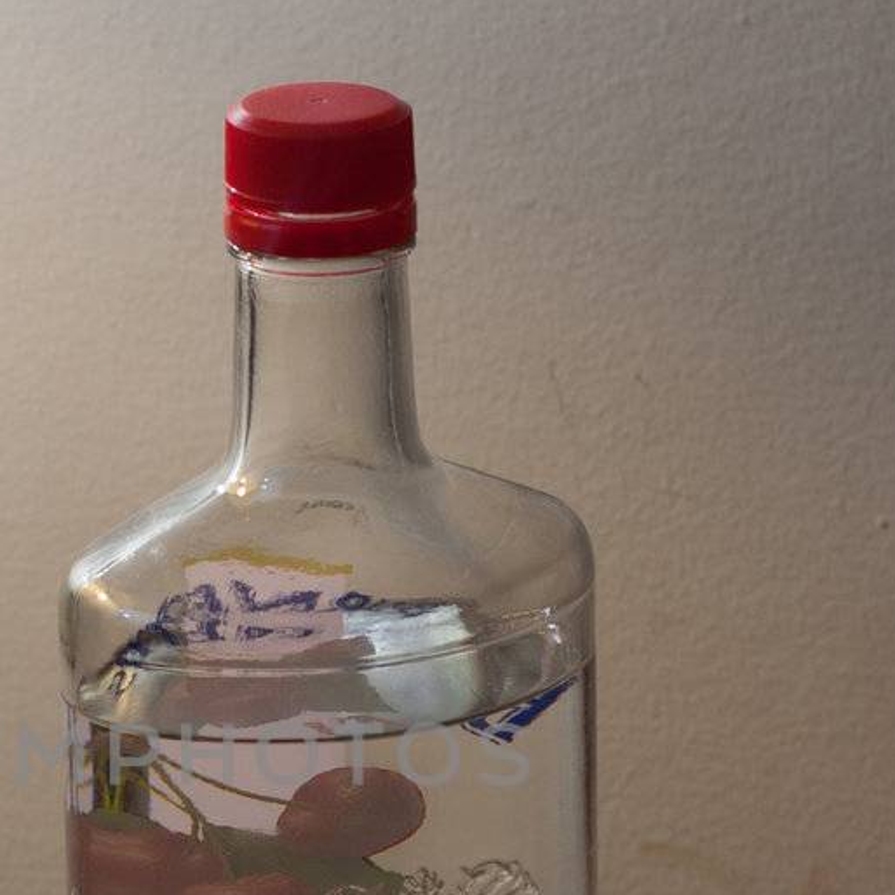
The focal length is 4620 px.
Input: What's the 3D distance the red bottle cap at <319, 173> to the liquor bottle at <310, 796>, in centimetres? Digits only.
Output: 11.9
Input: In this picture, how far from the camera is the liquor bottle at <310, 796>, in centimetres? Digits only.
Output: 87.7
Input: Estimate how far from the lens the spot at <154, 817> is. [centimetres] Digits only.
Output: 87.5
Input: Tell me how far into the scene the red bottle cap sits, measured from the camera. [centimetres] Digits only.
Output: 84.7
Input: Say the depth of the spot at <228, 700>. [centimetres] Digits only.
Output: 88.2
